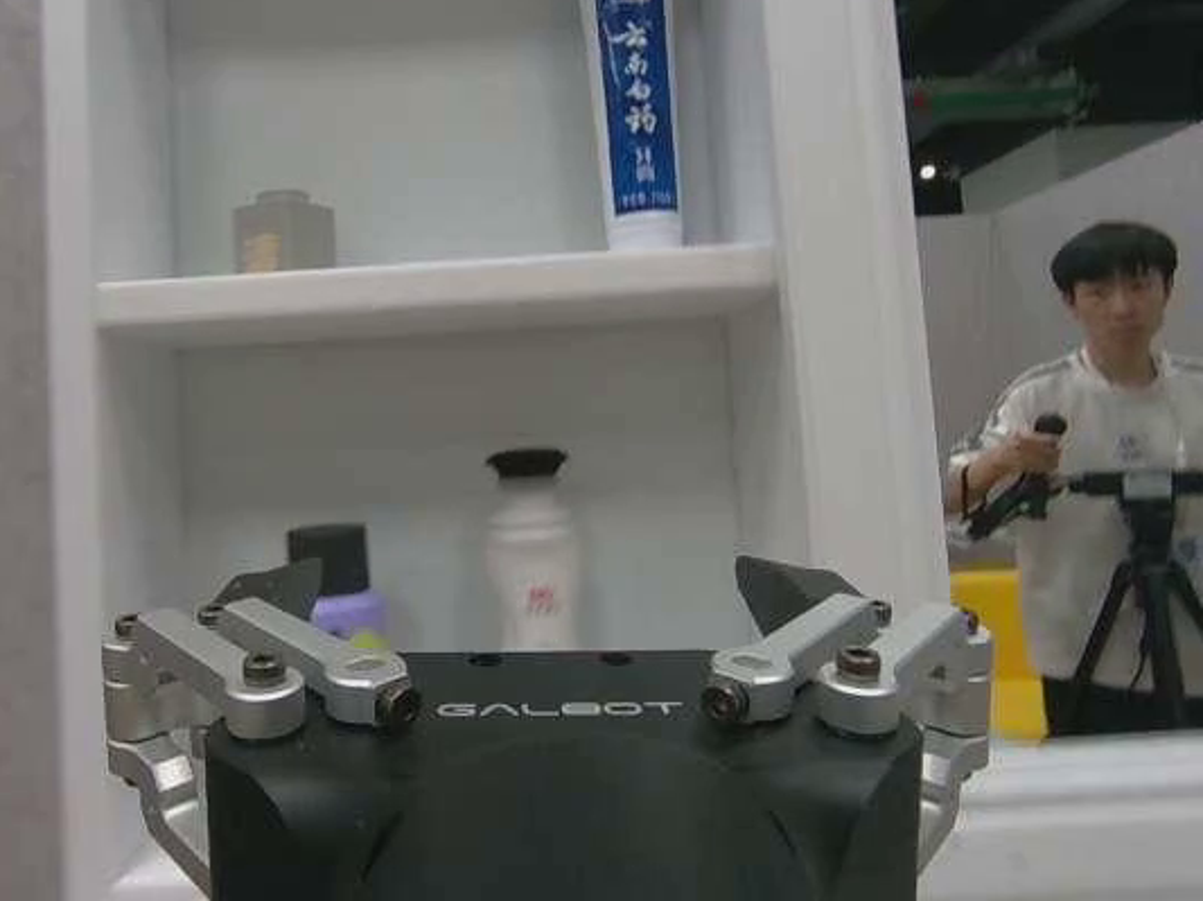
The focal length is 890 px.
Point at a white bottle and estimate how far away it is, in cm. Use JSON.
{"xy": [533, 552], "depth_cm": 36.7}
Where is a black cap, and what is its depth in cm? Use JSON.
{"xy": [538, 461], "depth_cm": 37.5}
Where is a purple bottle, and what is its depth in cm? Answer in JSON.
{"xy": [348, 613], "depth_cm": 35.1}
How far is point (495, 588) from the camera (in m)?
0.375
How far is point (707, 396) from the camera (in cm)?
42.7
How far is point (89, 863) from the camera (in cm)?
31.6
